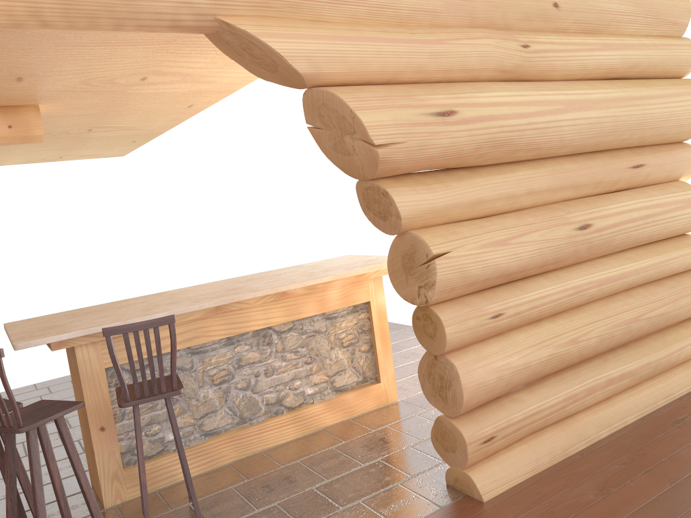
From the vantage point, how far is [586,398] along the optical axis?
4.15 metres

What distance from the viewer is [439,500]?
3596 mm

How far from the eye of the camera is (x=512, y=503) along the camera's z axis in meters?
3.45

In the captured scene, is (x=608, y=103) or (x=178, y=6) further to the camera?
(x=608, y=103)

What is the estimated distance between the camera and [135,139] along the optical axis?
8.30 m

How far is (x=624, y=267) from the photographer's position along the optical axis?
438cm

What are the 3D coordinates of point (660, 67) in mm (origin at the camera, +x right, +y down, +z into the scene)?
(2458, -1494, 4674)

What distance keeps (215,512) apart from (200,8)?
297 centimetres

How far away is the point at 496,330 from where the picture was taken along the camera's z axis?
369 cm

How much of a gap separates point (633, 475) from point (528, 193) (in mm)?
1839

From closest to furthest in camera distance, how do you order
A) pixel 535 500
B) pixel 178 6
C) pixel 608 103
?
pixel 178 6, pixel 535 500, pixel 608 103

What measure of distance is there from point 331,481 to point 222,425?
3.34 ft

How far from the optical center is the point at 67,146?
806 cm

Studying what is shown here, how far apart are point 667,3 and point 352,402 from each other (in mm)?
4039

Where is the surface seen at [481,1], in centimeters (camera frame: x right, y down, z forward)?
(81, -154, 357)

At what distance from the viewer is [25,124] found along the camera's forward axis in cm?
523

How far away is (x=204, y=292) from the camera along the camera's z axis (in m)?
4.87

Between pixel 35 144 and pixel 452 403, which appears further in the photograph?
pixel 35 144

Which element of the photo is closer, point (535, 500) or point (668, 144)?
point (535, 500)

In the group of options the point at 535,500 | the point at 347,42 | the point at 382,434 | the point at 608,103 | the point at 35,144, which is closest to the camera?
the point at 347,42

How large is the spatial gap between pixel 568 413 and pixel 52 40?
4.07 m

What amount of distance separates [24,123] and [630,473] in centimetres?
541

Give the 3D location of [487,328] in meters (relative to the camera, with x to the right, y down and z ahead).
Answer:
(0.86, 0.42, 3.63)
